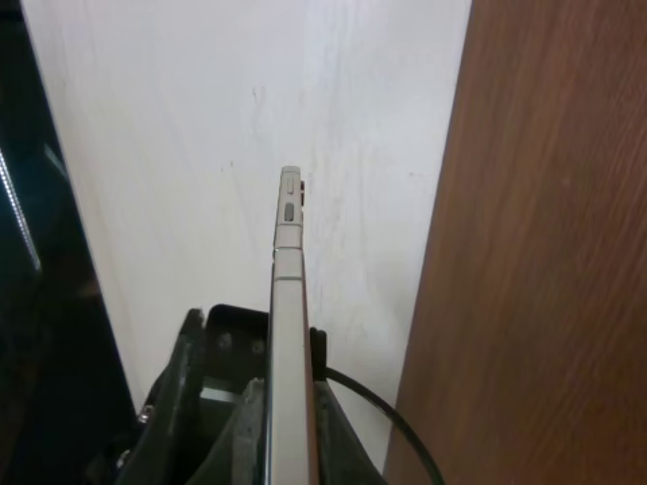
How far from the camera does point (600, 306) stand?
30.9 cm

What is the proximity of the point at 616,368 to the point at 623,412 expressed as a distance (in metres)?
0.029

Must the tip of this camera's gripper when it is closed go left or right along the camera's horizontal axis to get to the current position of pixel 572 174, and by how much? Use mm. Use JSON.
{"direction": "right", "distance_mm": 182}

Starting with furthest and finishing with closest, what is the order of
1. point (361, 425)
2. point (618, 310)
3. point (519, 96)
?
1. point (361, 425)
2. point (519, 96)
3. point (618, 310)

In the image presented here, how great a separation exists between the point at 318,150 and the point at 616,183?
254 mm

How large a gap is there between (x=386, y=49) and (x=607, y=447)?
36.5 centimetres

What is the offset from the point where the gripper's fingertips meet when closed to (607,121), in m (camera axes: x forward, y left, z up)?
(0.194, -0.187, 0.112)

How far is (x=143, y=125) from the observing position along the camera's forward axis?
0.392 metres

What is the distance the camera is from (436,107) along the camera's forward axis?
454 mm

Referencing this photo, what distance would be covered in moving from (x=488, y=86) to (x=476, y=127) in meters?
0.038

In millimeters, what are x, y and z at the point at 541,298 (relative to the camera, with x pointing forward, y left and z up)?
(363, -175, -45)

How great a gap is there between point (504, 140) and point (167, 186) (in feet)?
1.035

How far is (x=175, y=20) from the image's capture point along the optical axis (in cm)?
35.7

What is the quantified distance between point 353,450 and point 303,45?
38.7 centimetres

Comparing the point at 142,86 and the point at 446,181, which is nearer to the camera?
the point at 142,86

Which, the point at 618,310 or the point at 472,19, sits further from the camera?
the point at 472,19

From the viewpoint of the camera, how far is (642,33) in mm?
262

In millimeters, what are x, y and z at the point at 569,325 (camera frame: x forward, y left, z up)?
(337, -184, -62)

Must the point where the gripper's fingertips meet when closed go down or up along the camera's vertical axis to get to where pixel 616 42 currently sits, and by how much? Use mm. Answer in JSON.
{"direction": "up", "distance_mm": 158}

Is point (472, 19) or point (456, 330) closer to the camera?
point (472, 19)

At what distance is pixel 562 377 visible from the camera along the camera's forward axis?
0.348 m

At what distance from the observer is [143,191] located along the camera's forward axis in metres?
0.424

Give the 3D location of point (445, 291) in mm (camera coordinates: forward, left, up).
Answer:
(511, -139, -56)

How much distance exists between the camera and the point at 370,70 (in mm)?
417

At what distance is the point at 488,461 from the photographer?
0.460 metres

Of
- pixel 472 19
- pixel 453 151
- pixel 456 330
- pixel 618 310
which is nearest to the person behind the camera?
pixel 618 310

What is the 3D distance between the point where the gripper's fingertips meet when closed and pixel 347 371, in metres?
0.550
